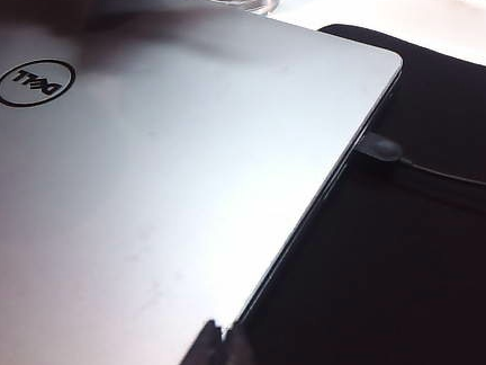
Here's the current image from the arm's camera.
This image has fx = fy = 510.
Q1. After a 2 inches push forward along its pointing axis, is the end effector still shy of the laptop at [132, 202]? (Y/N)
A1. Y

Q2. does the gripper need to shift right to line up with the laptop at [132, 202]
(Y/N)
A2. N

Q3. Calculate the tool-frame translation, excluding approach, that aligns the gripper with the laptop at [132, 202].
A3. 2.0 inches to the left and 1.8 inches down

